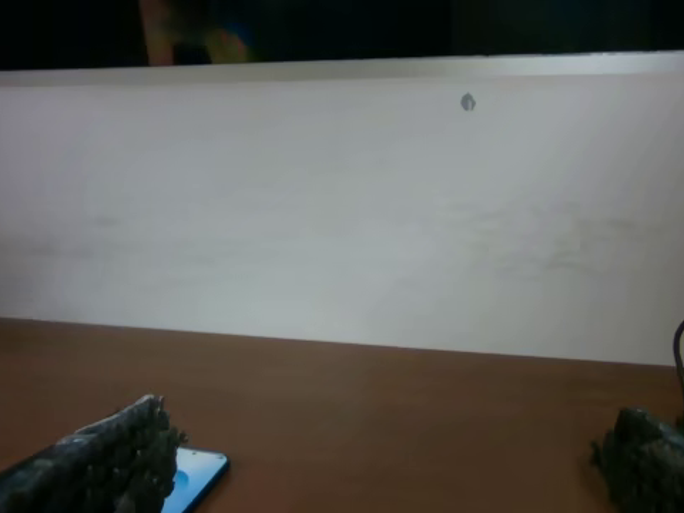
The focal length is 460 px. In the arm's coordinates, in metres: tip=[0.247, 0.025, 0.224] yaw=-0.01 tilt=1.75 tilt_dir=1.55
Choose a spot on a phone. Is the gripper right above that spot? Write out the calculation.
Phone: pixel (203, 465)
Spot straight below the gripper: below the picture
Gap right in the picture: about -0.173 m
Gap up in the picture: about 0.268 m
Picture right, in the arm's axes = (cos(yaw), sin(yaw)) = (cos(-0.01), sin(-0.01)) = (1.000, -0.010)
Picture up, in the arm's axes = (-sin(yaw), cos(yaw)) = (0.010, 1.000)
Move = gap right * picture right + gap up * picture up = -0.173 * (1.000, -0.010) + 0.268 * (0.010, 1.000) = (-0.170, 0.270) m
New position = tip + move = (0.247, 0.025) + (-0.170, 0.270) = (0.077, 0.295) m
Length of the move = sqrt((-0.170)^2 + 0.270^2) = 0.319 m
Lined up (within 0.02 m)? 0.319 >= 0.02, so no
